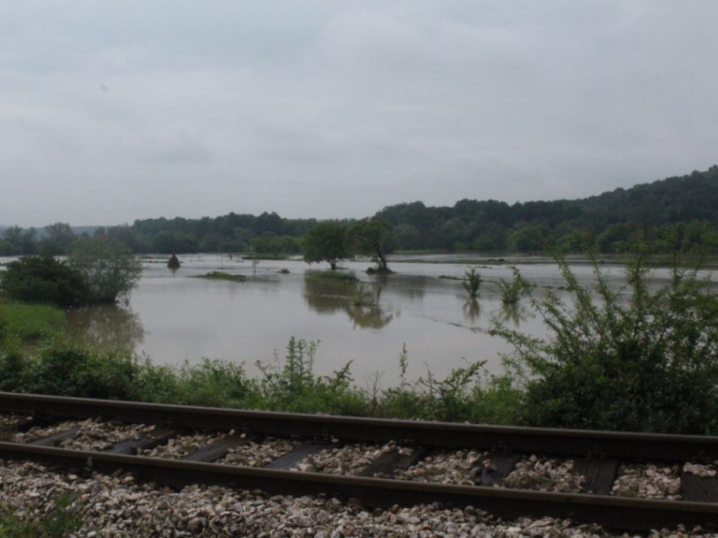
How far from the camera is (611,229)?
63.0 feet

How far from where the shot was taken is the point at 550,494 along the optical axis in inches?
177

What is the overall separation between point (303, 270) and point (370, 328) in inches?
1631

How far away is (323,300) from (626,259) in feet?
76.0

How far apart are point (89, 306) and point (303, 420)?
2808 centimetres

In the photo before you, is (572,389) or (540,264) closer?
(572,389)

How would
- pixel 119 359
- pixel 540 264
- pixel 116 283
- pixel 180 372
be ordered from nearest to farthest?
pixel 119 359 → pixel 180 372 → pixel 116 283 → pixel 540 264

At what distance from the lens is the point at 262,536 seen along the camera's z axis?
14.1 ft

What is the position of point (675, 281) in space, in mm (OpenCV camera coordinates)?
(3463, 139, 7714)

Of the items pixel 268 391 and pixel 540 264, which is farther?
pixel 540 264

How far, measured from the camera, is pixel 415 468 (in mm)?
5398

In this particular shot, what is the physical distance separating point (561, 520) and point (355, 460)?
5.83 feet

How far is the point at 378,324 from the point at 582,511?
1711 cm

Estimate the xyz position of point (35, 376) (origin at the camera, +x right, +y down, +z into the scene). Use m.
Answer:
(-4.05, 1.35, 8.66)

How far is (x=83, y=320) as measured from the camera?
25.4 metres

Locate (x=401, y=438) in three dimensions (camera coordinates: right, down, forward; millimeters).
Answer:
(365, 1454, 5999)

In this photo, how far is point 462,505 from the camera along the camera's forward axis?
15.3 feet

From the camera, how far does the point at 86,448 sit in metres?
6.14

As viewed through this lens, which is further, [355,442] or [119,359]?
[119,359]

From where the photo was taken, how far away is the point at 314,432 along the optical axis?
6252mm

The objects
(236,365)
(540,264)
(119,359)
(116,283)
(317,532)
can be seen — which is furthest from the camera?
(540,264)

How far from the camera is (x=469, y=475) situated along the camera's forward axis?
17.1 ft

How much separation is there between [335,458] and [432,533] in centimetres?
159
